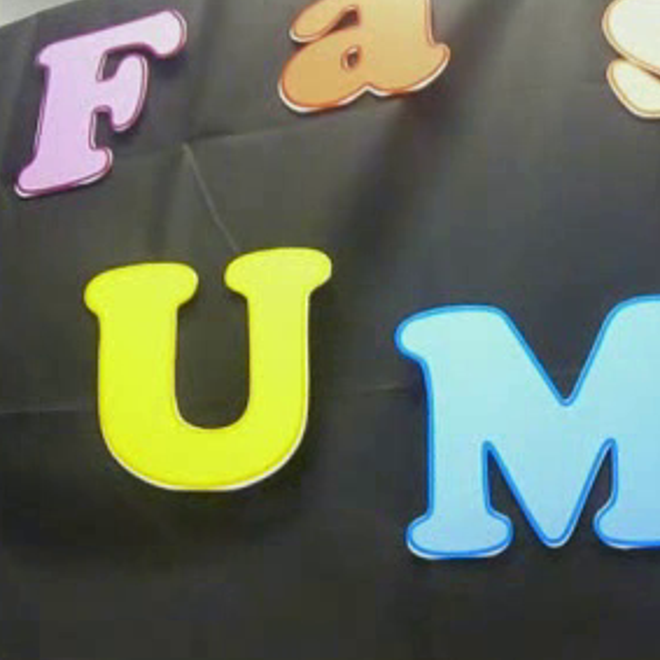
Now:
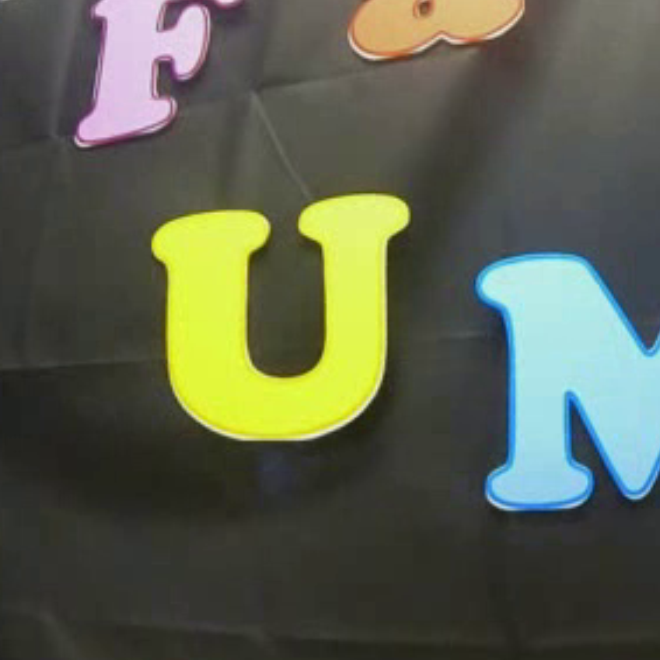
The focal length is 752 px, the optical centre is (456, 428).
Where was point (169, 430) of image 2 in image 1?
[101, 478]
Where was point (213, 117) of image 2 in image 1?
[147, 168]
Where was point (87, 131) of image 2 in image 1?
[27, 181]
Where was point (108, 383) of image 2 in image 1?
[43, 432]
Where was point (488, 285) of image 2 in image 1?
[408, 337]
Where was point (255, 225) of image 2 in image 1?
[183, 277]
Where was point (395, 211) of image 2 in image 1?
[318, 264]
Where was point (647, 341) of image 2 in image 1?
[563, 391]
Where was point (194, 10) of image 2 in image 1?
[133, 60]
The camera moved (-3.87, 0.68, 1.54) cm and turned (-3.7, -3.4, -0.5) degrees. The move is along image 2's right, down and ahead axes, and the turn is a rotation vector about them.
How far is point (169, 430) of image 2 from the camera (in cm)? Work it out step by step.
Same point in image 1: (101, 478)
Lens distortion: too large to triangulate
Estimated depth ~ 85.9 cm
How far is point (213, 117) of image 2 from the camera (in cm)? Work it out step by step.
Same point in image 1: (147, 168)
Lens distortion: too large to triangulate
Estimated depth ~ 87.1 cm
